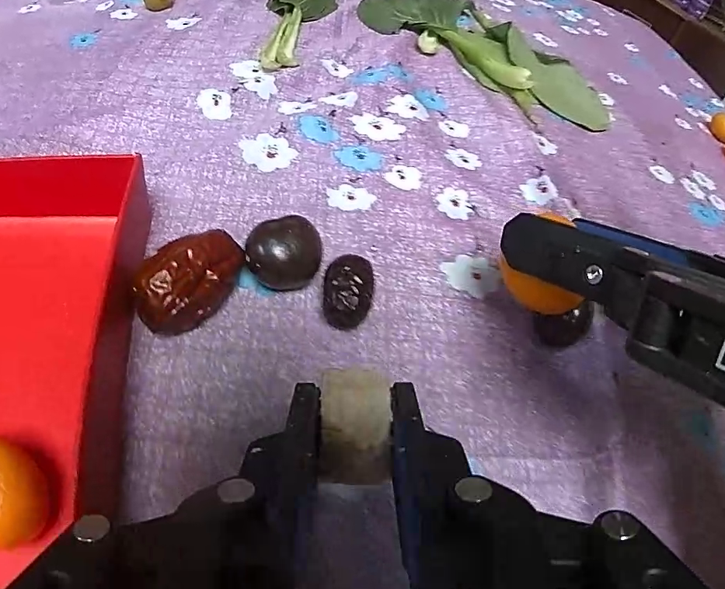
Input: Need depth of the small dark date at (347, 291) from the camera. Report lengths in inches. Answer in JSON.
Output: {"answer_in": 6.5}
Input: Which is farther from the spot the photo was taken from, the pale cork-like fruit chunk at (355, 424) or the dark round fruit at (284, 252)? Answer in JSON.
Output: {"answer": "dark round fruit"}
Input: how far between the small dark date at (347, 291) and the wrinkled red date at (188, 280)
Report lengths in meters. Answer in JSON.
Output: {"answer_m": 0.054}
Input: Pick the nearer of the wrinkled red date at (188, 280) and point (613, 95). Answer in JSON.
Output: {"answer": "wrinkled red date at (188, 280)"}
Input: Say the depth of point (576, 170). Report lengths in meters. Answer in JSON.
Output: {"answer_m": 0.264}
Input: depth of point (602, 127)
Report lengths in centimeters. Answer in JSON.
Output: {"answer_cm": 30.9}
